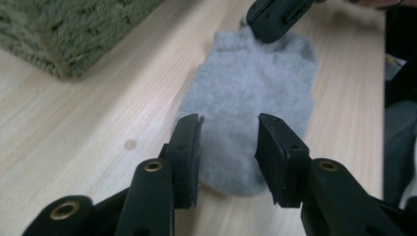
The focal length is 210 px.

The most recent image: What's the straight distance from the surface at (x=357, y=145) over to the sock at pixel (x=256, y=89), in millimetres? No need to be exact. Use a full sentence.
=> The real-world distance between the surface at (x=357, y=145) and the sock at pixel (x=256, y=89) is approximately 85 mm.
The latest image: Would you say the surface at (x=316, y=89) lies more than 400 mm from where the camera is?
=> no
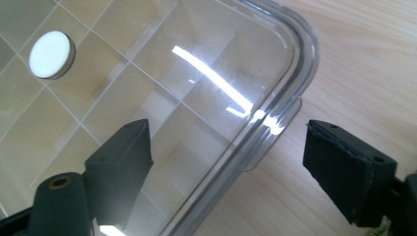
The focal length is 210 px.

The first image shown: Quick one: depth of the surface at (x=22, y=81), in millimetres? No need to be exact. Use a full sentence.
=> Seen from the camera, the surface at (x=22, y=81) lies at a depth of 120 mm.
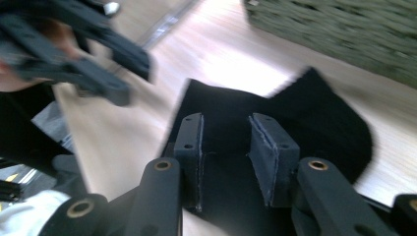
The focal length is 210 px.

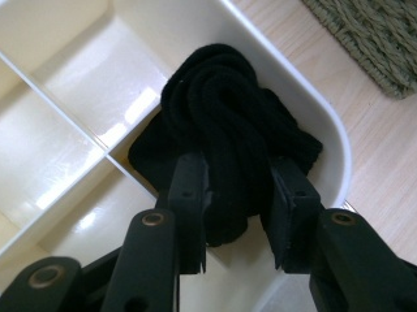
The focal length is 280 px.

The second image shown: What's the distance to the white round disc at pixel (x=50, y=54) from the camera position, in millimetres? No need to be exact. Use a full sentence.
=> The white round disc at pixel (x=50, y=54) lies at roughly 146 mm from the camera.
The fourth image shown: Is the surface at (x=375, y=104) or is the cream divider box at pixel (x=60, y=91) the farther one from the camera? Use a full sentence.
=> Of the surface at (x=375, y=104) and the cream divider box at pixel (x=60, y=91), the one with the larger depth is the surface at (x=375, y=104).
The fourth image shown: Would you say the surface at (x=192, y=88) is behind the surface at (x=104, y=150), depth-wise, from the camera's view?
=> no
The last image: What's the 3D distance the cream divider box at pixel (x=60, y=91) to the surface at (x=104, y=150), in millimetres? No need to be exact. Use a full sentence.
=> Measured point to point, the cream divider box at pixel (x=60, y=91) and the surface at (x=104, y=150) are 38 mm apart.
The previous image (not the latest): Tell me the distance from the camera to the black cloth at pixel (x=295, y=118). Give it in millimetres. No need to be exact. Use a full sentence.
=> The camera sees the black cloth at pixel (x=295, y=118) at a depth of 127 mm.
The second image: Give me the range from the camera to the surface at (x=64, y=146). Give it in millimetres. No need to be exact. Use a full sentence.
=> Judging by eye, the surface at (x=64, y=146) is 168 mm from the camera.
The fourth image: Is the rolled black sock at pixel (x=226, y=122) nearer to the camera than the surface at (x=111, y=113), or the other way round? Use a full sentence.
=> The surface at (x=111, y=113) and the rolled black sock at pixel (x=226, y=122) differ in depth, and the closer of them is the rolled black sock at pixel (x=226, y=122).
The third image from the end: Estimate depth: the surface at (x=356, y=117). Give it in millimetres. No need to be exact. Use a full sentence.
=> The camera is separated from the surface at (x=356, y=117) by 164 mm.
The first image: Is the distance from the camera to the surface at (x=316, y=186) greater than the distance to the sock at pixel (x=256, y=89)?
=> no
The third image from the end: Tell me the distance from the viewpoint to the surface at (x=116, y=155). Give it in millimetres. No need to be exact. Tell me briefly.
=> The surface at (x=116, y=155) is at a depth of 69 mm.
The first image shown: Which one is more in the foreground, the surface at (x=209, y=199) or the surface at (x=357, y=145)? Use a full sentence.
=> Between the surface at (x=209, y=199) and the surface at (x=357, y=145), the lens is nearest to the surface at (x=209, y=199).
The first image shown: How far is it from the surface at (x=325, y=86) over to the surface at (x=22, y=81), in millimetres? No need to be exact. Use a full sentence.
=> As the crow flies, the surface at (x=325, y=86) to the surface at (x=22, y=81) is 207 mm.
